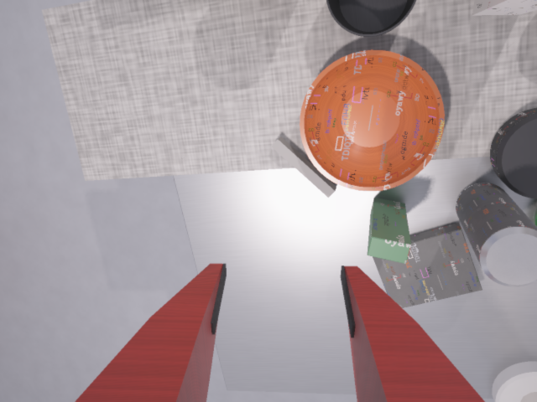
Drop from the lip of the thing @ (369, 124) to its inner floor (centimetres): 3.6
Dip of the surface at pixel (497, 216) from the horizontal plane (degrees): 90
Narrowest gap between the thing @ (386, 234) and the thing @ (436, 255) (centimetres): 2.3
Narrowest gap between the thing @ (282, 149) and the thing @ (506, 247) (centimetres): 12.9
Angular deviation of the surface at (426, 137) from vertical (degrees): 38
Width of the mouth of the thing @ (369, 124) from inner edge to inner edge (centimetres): 13.0
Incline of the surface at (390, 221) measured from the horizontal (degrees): 90
